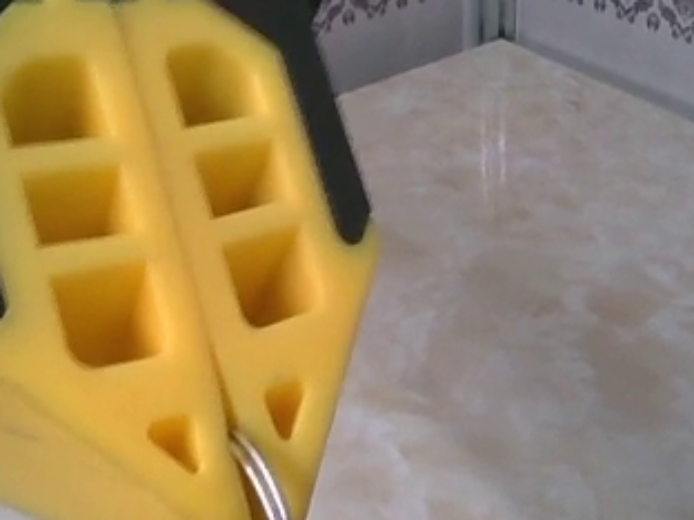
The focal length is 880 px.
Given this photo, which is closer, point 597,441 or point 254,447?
point 254,447

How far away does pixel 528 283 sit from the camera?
537 millimetres

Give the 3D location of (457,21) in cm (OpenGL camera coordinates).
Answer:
(10.9, 23.9, -88.3)

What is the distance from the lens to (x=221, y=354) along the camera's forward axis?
9.1 cm

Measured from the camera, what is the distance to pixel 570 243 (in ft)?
1.854

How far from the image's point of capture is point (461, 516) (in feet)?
1.320

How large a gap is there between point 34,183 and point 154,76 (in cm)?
1.9

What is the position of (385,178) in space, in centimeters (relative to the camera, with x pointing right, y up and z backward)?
(2.8, 6.0, -64.9)

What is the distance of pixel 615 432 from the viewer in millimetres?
437

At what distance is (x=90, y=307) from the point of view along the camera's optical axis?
0.090 meters

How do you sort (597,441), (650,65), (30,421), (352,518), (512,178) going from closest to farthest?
(30,421)
(352,518)
(597,441)
(512,178)
(650,65)

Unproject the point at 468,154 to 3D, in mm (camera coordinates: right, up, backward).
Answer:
(91, 80, -669)

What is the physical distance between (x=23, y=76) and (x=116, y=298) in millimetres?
25

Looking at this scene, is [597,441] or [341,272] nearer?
[341,272]

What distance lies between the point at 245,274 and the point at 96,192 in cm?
2.0

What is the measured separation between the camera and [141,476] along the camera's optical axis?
8.5cm

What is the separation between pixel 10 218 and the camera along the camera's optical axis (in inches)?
3.32

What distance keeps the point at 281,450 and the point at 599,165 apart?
586mm

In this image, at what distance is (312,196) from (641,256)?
0.482 meters

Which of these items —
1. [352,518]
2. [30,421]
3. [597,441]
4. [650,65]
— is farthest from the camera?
[650,65]

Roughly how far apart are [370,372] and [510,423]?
82 mm

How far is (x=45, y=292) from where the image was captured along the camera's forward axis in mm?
84

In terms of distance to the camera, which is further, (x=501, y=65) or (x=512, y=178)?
(x=501, y=65)
